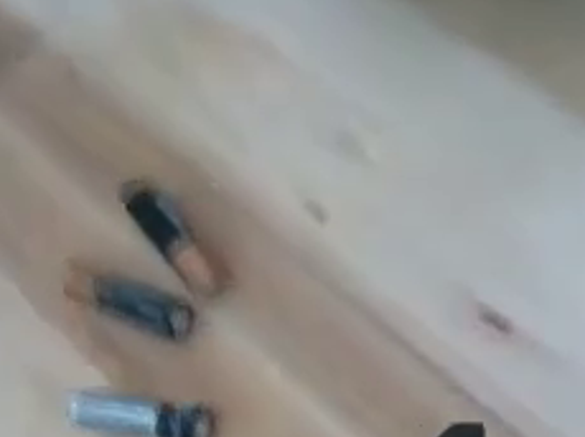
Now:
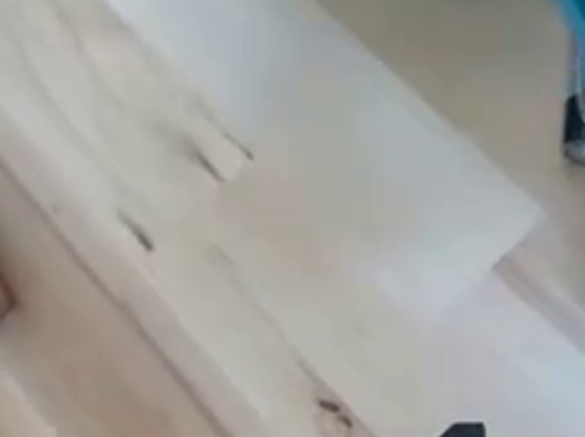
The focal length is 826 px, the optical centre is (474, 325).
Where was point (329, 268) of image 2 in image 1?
[469, 215]
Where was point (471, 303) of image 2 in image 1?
[583, 225]
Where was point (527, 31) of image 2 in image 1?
out of view
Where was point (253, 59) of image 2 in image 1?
[380, 67]
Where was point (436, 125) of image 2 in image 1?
[533, 97]
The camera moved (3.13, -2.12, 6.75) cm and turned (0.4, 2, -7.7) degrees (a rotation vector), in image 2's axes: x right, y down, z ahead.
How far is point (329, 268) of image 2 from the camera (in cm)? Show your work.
Match in image 1: (469, 215)
Lens distortion: small
With the camera's turn undone = (469, 215) rotated by (-0.4, -2, 7.7) degrees = (455, 219)
Shift in x = 455 - 329 = 126 px
Pixels from centre = 455 - 474 = -19 px
Depth = (focal length × move right - pixels from centre × move ahead) / shift = (826 × 3.13 - (-19) × 6.75) / 126 = (2585.38 - (-128.25)) / 126 = 2713.63 / 126 = 21.5 cm
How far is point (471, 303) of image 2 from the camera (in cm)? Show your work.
Match in image 1: (583, 225)
Lens distortion: small
With the camera's turn undone = (583, 225) rotated by (-0.4, -2, 7.7) degrees = (566, 245)
Shift in x = 566 - 471 = 95 px
Pixels from centre = 566 - 474 = 92 px
Depth = (focal length × move right - pixels from centre × move ahead) / shift = (826 × 3.13 - 92 × 6.75) / 95 = (2585.38 - 621) / 95 = 1964.38 / 95 = 20.7 cm
